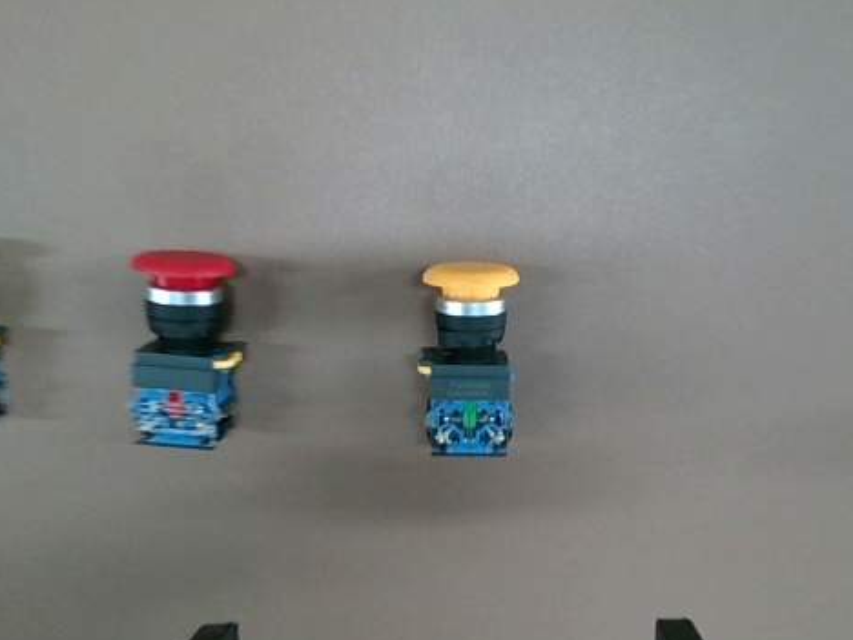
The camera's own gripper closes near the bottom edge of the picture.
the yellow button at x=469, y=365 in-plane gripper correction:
right by 0.2 cm / up by 4.9 cm
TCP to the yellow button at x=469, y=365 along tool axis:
13.3 cm
